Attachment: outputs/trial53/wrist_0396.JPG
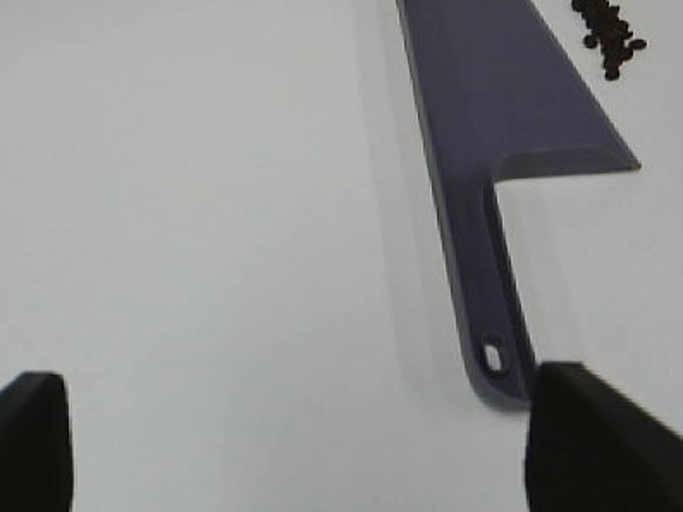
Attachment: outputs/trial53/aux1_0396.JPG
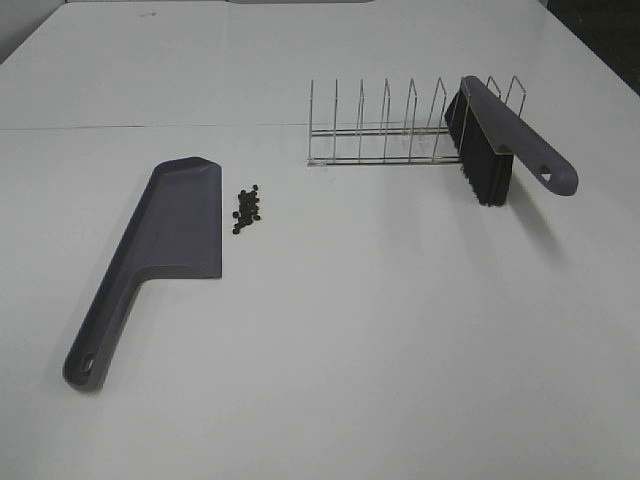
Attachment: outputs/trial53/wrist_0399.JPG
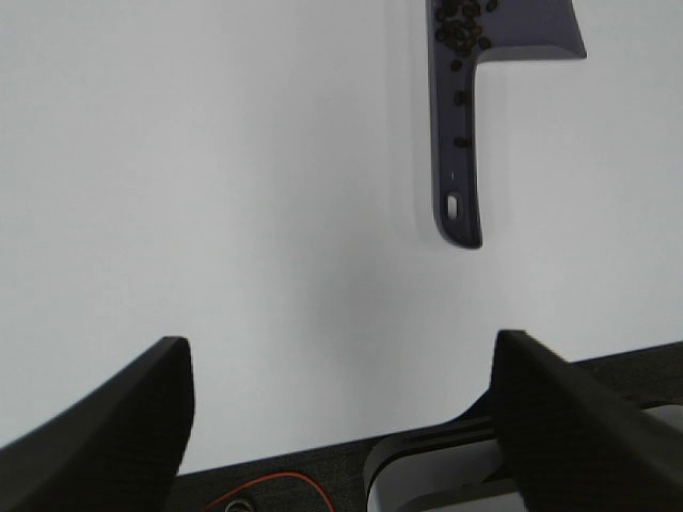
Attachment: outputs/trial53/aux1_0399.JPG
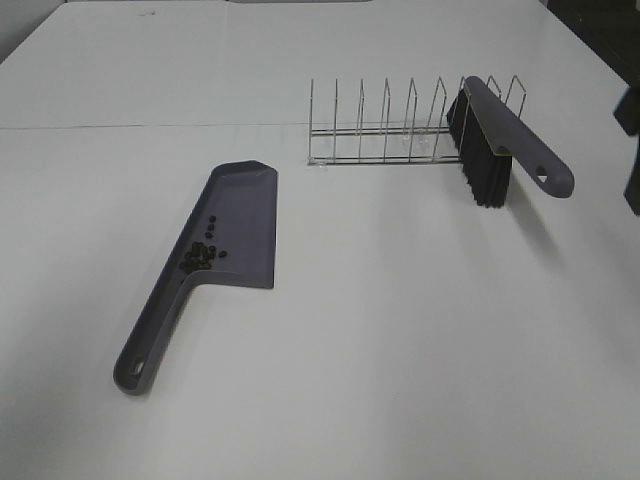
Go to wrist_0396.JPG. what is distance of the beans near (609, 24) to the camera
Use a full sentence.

The beans near (609, 24) are at a depth of 52.4 cm.

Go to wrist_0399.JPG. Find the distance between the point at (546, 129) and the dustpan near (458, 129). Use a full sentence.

The point at (546, 129) and the dustpan near (458, 129) sit about 6.5 cm from each other.

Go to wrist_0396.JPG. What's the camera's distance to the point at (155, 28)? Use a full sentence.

The depth of the point at (155, 28) is 52.3 cm.

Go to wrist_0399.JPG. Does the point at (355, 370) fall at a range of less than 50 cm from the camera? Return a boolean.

true

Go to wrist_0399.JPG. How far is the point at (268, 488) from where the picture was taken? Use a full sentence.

The scene depth at the point at (268, 488) is 105.3 cm.

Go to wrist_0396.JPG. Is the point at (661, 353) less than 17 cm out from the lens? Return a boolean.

false

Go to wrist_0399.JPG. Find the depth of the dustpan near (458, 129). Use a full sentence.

From the lens, the dustpan near (458, 129) is about 38.4 cm away.

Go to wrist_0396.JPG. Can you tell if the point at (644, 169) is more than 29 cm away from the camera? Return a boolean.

true

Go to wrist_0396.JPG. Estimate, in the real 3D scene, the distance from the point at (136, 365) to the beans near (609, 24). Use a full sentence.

The distance from the point at (136, 365) to the beans near (609, 24) is 34.8 cm.

